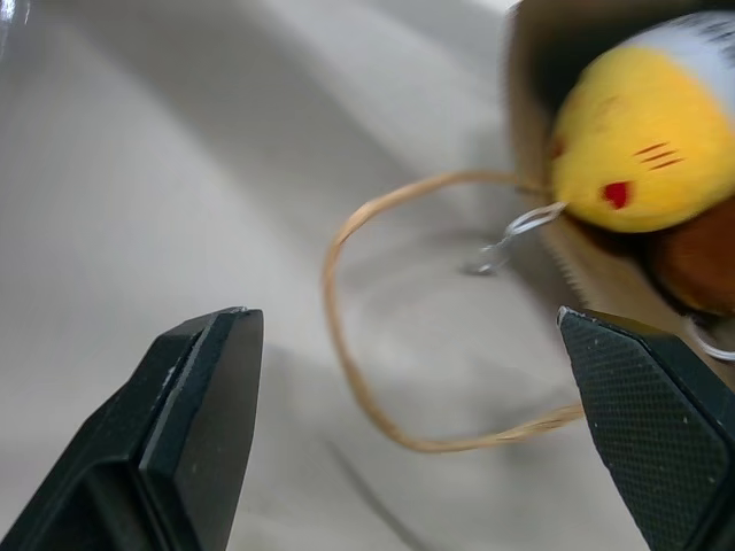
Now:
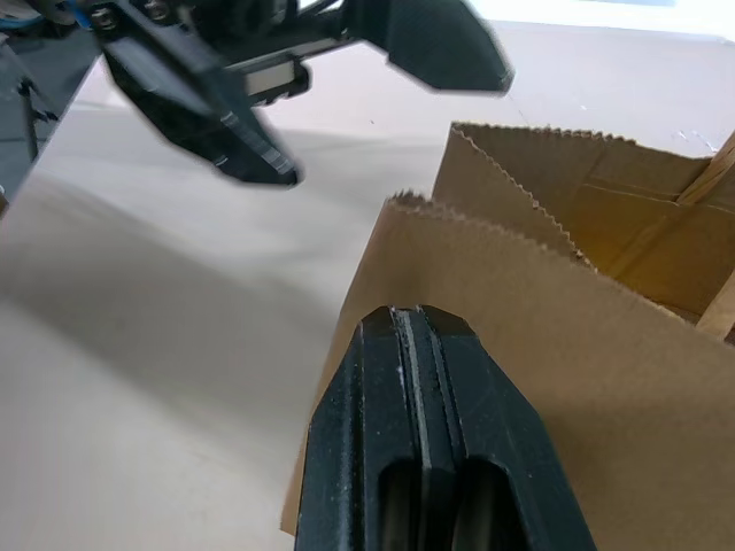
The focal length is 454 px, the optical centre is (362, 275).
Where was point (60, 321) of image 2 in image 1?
[156, 71]
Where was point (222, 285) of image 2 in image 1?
[335, 91]
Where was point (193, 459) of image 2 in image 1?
[300, 247]
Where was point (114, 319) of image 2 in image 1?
[217, 88]
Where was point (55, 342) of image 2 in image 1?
[151, 90]
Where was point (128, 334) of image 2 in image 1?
[232, 107]
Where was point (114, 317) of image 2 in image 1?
[217, 85]
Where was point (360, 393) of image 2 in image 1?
on the gripper
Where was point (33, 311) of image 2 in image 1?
[126, 51]
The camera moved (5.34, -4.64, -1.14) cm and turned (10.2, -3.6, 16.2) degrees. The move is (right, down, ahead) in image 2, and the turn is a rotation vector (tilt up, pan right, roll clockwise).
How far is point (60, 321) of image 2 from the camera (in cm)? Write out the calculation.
Same point in image 1: (156, 71)
Lens distortion: small
Without the rotation = (156, 71) rotated by (-10.2, 3.6, -16.2) degrees = (164, 220)
Shift in x = 164 − 60 = 104 px
Pixels from centre = 164 − 362 = -198 px
Depth = (focal length × move right − pixels from centre × move ahead) / shift = (454 × 5.34 − (-198) × (-1.14)) / 104 = (2424.36 − 225.72) / 104 = 2198.64 / 104 = 21.1 cm
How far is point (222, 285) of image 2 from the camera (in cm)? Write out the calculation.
Same point in image 1: (335, 91)
Lens distortion: small
Without the rotation = (335, 91) rotated by (-10.2, 3.6, -16.2) degrees = (327, 189)
Shift in x = 327 − 222 = 105 px
Pixels from centre = 327 − 362 = -35 px
Depth = (focal length × move right − pixels from centre × move ahead) / shift = (454 × 5.34 − (-35) × (-1.14)) / 105 = (2424.36 − 39.9) / 105 = 2384.46 / 105 = 22.7 cm
